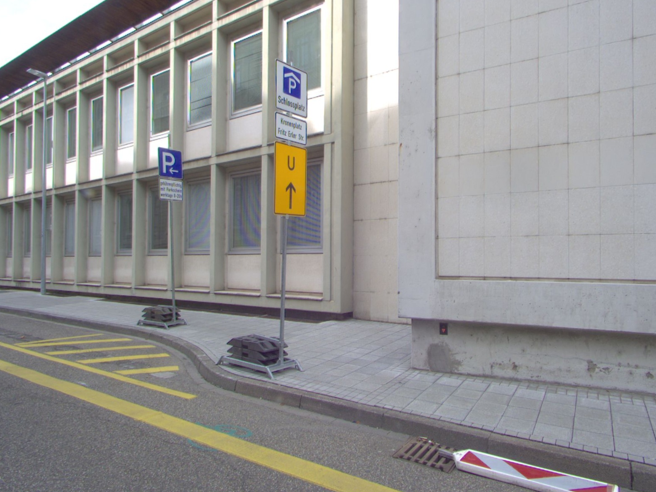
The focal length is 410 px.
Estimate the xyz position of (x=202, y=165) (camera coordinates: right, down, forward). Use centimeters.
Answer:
(-361, -224, 1190)

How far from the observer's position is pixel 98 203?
16.0m

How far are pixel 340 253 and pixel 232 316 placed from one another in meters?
3.20

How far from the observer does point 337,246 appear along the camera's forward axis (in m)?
9.17

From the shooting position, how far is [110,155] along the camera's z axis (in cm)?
1500

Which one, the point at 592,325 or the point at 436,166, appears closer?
the point at 592,325

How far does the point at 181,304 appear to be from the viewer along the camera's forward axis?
41.2 ft

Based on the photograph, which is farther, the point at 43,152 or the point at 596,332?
the point at 43,152

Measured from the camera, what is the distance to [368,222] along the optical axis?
935 cm

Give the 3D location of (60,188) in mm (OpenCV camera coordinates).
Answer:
(-10822, -2246, 16867)

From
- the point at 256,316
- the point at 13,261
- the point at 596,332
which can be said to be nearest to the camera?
the point at 596,332

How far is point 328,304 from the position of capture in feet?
30.4

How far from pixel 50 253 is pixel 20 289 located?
2.08 meters

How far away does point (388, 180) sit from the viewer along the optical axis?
907cm

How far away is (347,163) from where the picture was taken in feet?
30.6

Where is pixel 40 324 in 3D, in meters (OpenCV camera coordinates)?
(-6.94, 1.84, 10.02)

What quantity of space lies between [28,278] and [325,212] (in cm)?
1647

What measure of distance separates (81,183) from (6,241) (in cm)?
812

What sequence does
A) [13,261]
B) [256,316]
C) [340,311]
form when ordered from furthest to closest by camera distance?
[13,261] > [256,316] > [340,311]

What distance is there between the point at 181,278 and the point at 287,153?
8.77 meters

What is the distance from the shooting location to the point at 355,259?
9.50m

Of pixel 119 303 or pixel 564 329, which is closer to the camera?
pixel 564 329

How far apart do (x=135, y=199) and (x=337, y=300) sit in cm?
855
